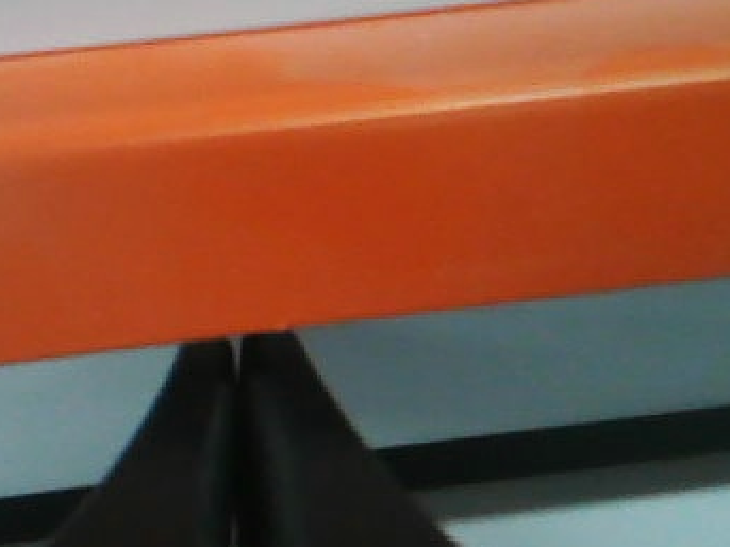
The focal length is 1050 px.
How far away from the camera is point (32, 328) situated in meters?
0.094

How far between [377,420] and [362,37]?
7.9cm

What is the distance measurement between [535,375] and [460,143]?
0.090m

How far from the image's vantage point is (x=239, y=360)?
4.32 inches

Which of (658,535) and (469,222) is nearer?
(469,222)

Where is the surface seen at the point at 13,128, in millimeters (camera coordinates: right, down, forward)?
(-32, -13, 94)

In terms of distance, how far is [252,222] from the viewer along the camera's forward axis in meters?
0.095

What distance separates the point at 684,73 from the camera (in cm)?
9.9

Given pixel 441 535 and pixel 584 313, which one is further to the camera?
pixel 584 313

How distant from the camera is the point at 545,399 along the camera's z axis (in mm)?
183

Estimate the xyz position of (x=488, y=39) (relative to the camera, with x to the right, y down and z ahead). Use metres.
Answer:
(0.013, -0.025, 0.112)

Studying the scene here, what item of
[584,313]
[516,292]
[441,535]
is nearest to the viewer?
[441,535]

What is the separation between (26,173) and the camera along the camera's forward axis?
9.0cm

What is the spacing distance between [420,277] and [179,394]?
0.025 metres

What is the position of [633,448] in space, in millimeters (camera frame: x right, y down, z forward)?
(45, 29, 191)

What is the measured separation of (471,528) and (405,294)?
0.091 m

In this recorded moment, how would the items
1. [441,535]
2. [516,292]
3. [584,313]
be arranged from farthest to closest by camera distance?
[584,313], [516,292], [441,535]

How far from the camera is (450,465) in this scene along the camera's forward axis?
18.4cm

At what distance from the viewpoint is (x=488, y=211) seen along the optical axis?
0.098 metres

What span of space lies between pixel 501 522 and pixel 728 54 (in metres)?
0.101

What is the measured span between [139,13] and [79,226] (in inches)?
1.30

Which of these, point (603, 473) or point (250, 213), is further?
point (603, 473)

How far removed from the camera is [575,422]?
0.613 ft
